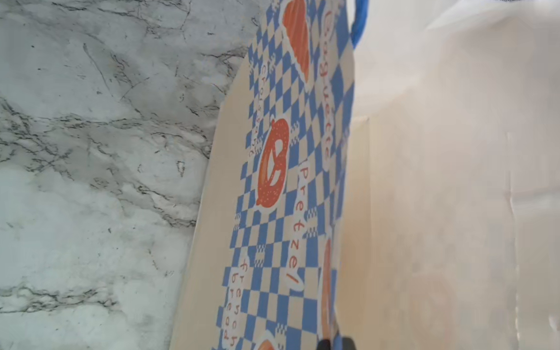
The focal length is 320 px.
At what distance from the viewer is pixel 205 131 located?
36.4 cm

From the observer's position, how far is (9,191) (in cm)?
32.3

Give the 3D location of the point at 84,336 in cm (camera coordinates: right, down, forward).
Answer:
(-16.5, 13.1, 30.9)

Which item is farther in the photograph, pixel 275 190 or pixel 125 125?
pixel 125 125

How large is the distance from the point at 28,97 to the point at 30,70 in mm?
26

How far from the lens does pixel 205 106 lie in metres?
0.370

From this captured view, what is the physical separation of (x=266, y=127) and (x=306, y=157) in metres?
0.057

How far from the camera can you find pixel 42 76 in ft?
1.137

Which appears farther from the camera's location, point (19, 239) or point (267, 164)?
point (19, 239)

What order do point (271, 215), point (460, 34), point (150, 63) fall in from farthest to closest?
1. point (150, 63)
2. point (460, 34)
3. point (271, 215)

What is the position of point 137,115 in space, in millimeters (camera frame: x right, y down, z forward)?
(-141, -57, 355)

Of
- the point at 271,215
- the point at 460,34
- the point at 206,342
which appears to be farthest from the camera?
the point at 206,342

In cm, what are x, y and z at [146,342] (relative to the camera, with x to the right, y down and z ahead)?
(-11.7, 14.1, 31.6)

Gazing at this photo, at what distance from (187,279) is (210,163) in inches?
4.10

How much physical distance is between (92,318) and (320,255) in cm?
29.3

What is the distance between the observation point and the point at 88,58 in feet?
1.175

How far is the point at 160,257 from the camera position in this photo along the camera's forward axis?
331 mm

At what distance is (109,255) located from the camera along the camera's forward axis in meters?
0.325

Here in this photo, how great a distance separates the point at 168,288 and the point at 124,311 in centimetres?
3.9

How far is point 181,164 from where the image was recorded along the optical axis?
1.157 feet

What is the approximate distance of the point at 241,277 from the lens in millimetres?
167

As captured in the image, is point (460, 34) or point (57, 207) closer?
point (460, 34)

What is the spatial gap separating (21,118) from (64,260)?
130mm
